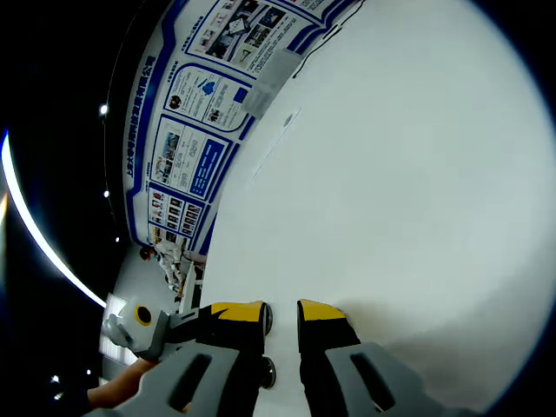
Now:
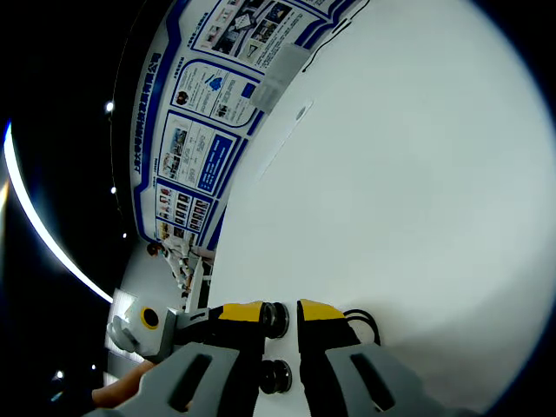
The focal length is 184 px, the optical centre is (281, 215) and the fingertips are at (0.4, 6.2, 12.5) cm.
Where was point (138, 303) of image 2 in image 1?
[132, 303]
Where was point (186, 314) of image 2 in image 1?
[178, 315]
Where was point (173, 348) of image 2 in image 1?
[164, 345]
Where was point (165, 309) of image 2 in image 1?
[158, 309]
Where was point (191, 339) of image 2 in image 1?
[187, 338]
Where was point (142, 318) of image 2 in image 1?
[135, 315]
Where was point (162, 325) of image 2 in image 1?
[155, 322]
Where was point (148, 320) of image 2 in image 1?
[141, 316]
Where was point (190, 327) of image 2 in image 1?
[184, 327]
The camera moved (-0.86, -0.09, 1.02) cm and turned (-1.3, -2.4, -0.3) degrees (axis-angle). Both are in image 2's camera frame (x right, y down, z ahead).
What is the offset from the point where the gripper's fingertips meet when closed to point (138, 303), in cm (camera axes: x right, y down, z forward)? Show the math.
Match in image 1: (132, 303)
Lens distortion: too large to triangulate
Depth ≈ 14.9 cm
Right of the camera ≈ -16.9 cm
Down from the camera ≈ 10.4 cm
Offset = (right, down, depth) − fingertips = (-16.9, 10.4, 14.9) − (0.4, 6.2, 12.5) = (-17.3, 4.2, 2.4) cm
If I closed now, would that point be between the fingertips? no
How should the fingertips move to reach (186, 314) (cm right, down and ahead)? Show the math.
Match in image 1: (178, 315)
Lens distortion: too large to triangulate
Depth ≈ 19.8 cm
Right of the camera ≈ -12.9 cm
Down from the camera ≈ 13.5 cm
Offset = (right, down, depth) − fingertips = (-12.9, 13.5, 19.8) − (0.4, 6.2, 12.5) = (-13.3, 7.3, 7.3) cm
If I closed now, would that point be between the fingertips? no
